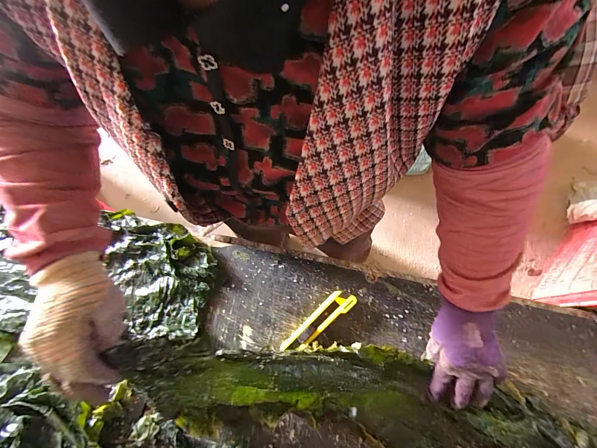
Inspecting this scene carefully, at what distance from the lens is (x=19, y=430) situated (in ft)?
1.410

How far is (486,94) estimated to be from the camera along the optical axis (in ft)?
0.675

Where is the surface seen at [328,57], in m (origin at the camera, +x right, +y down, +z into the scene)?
(0.017, -0.094, 0.163)

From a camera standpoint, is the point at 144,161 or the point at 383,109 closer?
the point at 383,109

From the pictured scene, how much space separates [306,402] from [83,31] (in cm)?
48.0

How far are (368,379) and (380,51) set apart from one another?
40.2 centimetres

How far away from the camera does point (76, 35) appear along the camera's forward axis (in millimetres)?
167

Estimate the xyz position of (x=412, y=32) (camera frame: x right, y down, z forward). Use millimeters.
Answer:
(66, -111, 167)

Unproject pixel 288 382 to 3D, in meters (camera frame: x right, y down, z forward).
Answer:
(-0.013, 0.194, 0.353)

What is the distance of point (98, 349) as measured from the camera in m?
0.260

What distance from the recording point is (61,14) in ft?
0.525

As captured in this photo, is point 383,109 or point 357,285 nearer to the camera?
point 383,109

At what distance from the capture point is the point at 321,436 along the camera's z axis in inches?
17.04

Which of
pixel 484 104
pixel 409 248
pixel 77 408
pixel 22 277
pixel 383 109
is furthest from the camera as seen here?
pixel 409 248

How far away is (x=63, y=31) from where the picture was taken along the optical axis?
167 mm

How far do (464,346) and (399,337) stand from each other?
0.347 feet

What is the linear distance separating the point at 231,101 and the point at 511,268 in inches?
14.49

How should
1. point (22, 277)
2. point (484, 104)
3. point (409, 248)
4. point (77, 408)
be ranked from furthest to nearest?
point (409, 248), point (22, 277), point (77, 408), point (484, 104)

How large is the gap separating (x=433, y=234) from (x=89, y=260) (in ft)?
3.938

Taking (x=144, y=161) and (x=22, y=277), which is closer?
(x=144, y=161)

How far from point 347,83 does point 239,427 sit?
0.492 m

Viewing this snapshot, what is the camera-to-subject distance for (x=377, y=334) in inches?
18.88

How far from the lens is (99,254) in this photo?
30.1cm
